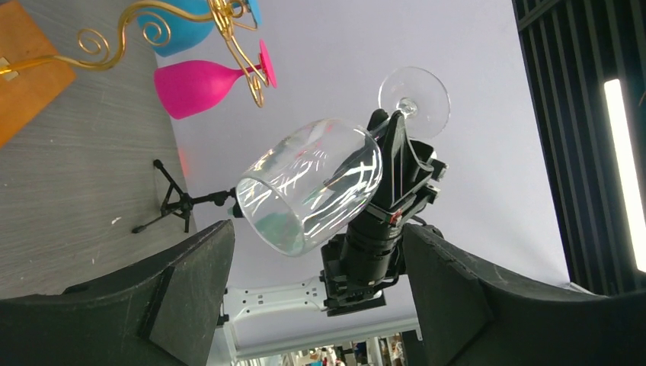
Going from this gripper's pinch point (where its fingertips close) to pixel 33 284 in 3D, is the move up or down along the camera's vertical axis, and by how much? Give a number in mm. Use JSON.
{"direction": "down", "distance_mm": 111}

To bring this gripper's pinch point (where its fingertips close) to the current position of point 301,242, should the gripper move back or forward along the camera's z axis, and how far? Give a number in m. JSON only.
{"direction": "forward", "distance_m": 0.024}

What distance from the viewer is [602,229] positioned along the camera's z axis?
2.311m

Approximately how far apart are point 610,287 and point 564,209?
2.088 ft

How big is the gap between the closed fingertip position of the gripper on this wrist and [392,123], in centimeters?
13.6

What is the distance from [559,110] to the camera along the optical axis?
2398mm

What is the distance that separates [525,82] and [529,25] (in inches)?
77.90

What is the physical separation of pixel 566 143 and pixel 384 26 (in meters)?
2.313

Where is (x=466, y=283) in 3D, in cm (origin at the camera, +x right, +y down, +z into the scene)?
(3.6, 2.5, 8.1)

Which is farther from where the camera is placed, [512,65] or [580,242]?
[580,242]

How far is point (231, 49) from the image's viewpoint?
1.302 ft

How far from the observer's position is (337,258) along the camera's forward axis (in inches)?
16.62

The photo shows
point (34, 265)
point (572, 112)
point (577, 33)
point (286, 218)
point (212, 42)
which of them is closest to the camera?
point (286, 218)

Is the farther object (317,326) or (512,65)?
(317,326)

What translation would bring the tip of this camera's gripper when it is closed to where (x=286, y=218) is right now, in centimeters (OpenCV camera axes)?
(-1.6, 0.0, 2.3)

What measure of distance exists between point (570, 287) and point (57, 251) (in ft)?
3.550

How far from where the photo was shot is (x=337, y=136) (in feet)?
0.643

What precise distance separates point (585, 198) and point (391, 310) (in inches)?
91.93

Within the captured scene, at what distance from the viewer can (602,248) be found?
2364 mm

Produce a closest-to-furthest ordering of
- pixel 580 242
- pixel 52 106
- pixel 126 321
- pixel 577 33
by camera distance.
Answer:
pixel 126 321 → pixel 52 106 → pixel 577 33 → pixel 580 242

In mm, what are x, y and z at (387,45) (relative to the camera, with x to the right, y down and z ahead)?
(165, -355, 841)

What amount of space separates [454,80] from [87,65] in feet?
2.504

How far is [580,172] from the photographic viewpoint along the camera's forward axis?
2.384 meters

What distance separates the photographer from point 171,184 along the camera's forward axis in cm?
73.0

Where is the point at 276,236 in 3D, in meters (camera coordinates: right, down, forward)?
(-0.024, 0.028, 0.175)

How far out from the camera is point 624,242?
2141mm

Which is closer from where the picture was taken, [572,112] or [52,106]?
[52,106]
